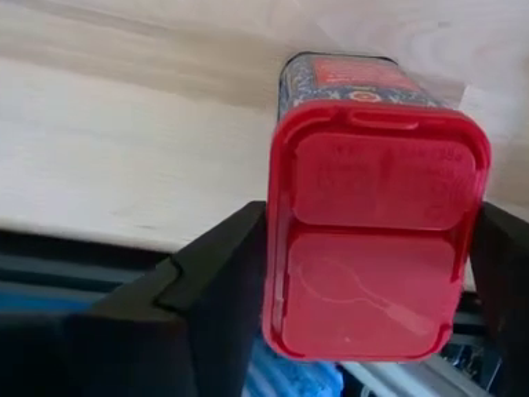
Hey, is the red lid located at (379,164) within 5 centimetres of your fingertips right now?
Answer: yes
